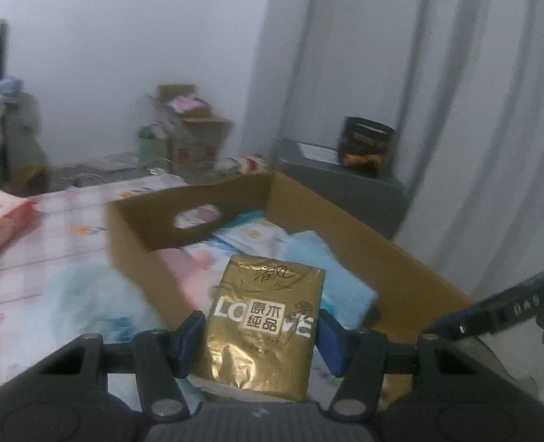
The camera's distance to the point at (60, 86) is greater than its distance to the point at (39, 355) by 116cm.
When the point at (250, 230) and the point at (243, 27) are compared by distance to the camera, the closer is the point at (250, 230).
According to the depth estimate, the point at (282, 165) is 111cm from the camera.
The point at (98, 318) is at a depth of 20cm.
